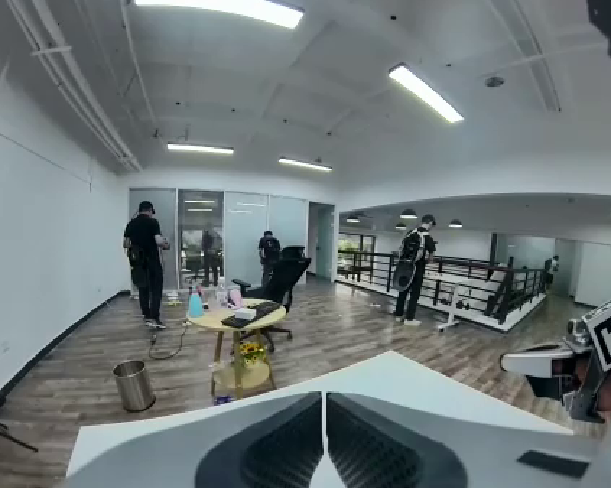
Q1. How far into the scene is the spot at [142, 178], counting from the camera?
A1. Roughly 444 centimeters

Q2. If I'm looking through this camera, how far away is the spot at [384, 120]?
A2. Roughly 419 centimeters

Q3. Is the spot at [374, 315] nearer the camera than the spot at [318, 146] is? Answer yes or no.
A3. Yes

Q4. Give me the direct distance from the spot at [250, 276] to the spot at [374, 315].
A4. Roughly 334 centimeters

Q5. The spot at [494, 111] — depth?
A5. Roughly 250 centimeters

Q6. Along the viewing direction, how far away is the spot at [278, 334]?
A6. Roughly 258 centimeters

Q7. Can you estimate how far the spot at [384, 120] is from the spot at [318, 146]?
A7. Roughly 188 centimeters

